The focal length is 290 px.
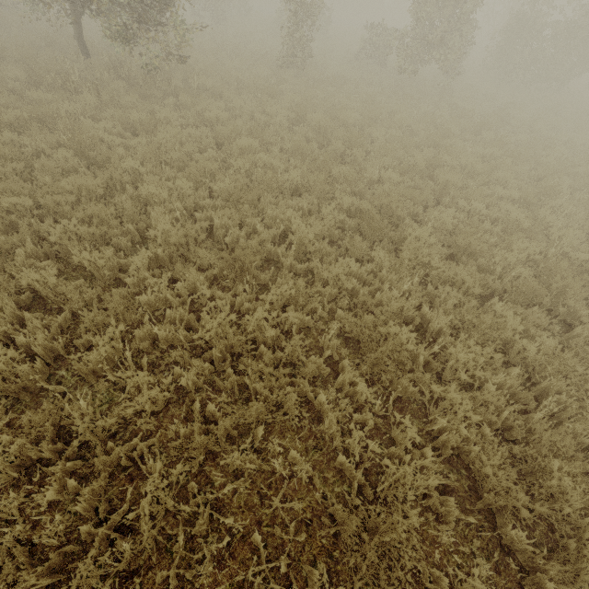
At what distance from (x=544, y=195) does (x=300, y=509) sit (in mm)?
9826

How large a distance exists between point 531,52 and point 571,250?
59.1 ft

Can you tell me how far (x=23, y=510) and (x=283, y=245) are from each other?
4567mm

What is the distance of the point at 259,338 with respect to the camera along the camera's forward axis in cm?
400

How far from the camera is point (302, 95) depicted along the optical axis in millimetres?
11016

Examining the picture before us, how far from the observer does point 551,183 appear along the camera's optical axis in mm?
7832

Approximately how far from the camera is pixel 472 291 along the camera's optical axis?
5.18 m

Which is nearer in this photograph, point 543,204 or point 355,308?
point 355,308

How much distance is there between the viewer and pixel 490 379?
13.3 feet

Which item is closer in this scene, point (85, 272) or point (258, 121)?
point (85, 272)

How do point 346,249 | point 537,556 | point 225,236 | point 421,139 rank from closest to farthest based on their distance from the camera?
point 537,556 < point 225,236 < point 346,249 < point 421,139

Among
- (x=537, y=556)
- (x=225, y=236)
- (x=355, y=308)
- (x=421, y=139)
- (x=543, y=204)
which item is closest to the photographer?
(x=537, y=556)

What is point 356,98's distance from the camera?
1152 centimetres

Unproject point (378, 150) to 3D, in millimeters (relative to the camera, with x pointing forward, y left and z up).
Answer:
(9055, -2589, 4428)

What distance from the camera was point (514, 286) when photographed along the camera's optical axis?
506cm

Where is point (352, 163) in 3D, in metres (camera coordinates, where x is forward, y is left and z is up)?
(8.19, -1.60, 3.65)

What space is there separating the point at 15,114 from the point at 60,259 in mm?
5367

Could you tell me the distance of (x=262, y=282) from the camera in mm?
5039

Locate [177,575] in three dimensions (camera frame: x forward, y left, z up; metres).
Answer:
(2.60, 1.04, -2.49)

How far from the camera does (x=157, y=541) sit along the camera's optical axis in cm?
274

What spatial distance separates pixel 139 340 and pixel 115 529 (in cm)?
201

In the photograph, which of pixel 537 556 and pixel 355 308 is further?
pixel 355 308
